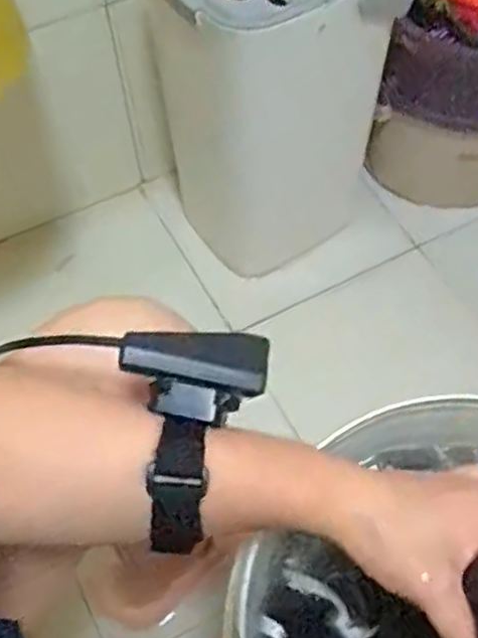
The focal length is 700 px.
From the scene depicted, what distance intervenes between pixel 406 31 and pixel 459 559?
2.211 feet

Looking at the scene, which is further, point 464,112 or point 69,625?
point 464,112

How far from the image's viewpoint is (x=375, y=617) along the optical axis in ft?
1.469

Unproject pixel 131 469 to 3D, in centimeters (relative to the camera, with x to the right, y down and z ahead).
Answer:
(-4.7, 6.6, 30.9)

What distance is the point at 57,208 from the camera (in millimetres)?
933

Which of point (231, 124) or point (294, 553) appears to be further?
point (231, 124)

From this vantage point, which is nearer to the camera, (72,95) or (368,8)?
(368,8)

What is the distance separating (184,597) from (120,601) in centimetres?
6.3

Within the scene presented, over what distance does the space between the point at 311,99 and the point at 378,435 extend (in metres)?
0.411

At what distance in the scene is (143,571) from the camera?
68.8cm

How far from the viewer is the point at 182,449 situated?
1.028ft

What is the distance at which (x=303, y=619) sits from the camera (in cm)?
45.3

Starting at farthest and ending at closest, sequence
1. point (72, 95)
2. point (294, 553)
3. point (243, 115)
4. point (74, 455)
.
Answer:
point (72, 95) → point (243, 115) → point (294, 553) → point (74, 455)

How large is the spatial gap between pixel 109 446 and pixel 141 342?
49 mm

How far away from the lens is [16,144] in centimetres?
85.6

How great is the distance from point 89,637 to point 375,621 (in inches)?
13.54

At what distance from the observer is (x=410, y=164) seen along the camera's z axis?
92.9 cm

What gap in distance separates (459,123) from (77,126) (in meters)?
0.470

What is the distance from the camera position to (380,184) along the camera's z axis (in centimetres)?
95.3

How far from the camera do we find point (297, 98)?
746 mm

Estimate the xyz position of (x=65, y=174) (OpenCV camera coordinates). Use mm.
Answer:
(-218, -181, 906)

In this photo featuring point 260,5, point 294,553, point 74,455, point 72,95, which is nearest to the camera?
point 74,455

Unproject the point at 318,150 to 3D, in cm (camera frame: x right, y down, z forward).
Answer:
(9.5, -20.0, 84.4)
